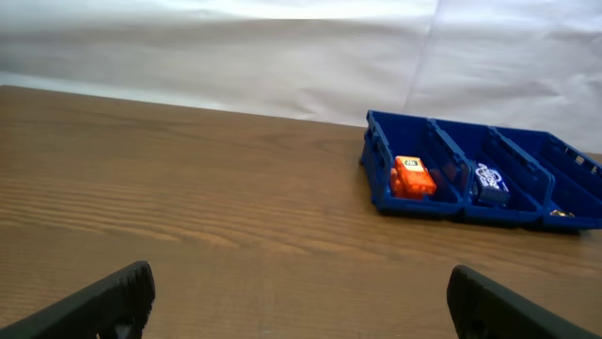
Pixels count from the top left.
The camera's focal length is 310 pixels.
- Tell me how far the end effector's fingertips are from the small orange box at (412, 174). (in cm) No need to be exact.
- Roughly 34 cm
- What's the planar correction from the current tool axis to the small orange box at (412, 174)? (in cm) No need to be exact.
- Right by 13 cm, then down by 11 cm
